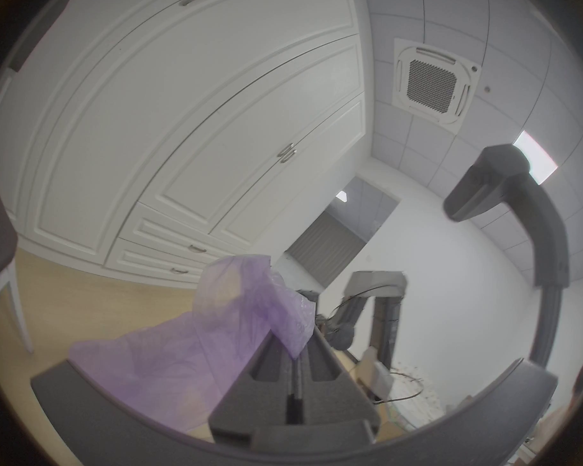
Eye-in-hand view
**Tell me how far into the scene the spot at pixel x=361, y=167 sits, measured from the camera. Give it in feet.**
9.3 ft

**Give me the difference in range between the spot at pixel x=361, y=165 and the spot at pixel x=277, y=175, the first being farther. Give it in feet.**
6.3 ft

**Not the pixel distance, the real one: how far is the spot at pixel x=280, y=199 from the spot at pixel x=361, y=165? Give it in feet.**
8.2 ft

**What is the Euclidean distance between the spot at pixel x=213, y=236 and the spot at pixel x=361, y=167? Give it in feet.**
9.5 ft

